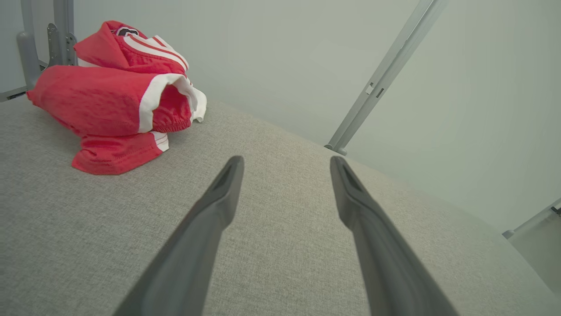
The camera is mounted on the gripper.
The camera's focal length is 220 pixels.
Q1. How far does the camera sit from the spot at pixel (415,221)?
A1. 38.3 centimetres

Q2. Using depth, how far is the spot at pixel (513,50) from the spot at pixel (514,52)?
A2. 0.8 centimetres

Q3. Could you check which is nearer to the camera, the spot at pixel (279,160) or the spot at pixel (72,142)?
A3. the spot at pixel (72,142)

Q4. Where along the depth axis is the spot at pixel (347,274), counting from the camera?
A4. 23.2 centimetres

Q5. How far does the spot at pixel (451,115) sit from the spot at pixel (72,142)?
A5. 90.9 centimetres

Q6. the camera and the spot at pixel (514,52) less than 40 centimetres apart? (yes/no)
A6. no

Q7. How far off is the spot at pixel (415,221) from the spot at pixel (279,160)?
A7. 27.3 centimetres

